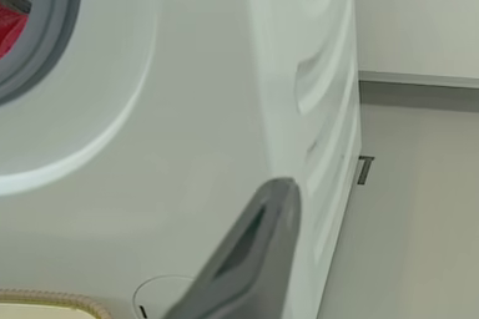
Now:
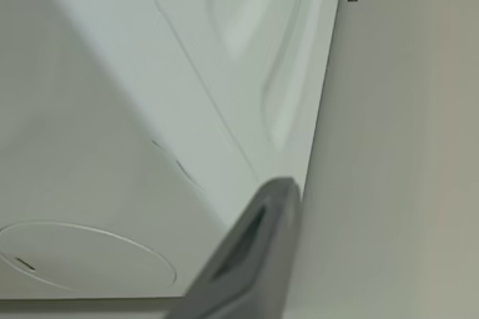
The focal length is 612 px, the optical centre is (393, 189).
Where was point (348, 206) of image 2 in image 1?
[354, 313]
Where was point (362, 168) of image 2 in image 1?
[365, 290]
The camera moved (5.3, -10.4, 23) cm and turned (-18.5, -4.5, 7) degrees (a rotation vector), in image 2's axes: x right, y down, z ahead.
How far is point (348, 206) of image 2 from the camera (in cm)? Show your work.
Match in image 1: (354, 313)
Lens distortion: small
Without the rotation = (354, 313) rotated by (18.5, 4.5, -7) degrees = (406, 115)
Shift in y = 115 - 206 = -91 px
Pixels from centre = 115 - 189 = -74 px
Depth = (focal length · move down - pixels from centre · move ahead) / shift = (612 · (-10.4) - (-74) · 23) / (-91) = (-6364.8 - (-1702)) / (-91) = -4662.8 / (-91) = 51.2 cm
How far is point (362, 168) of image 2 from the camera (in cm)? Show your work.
Match in image 1: (365, 290)
Lens distortion: small
Without the rotation = (365, 290) rotated by (18.5, 4.5, -7) degrees = (414, 91)
Shift in y = 91 - 168 = -77 px
Pixels from centre = 91 - 189 = -98 px
Depth = (focal length · move down - pixels from centre · move ahead) / shift = (612 · (-10.4) - (-98) · 23) / (-77) = (-6364.8 - (-2254)) / (-77) = -4110.8 / (-77) = 53.4 cm
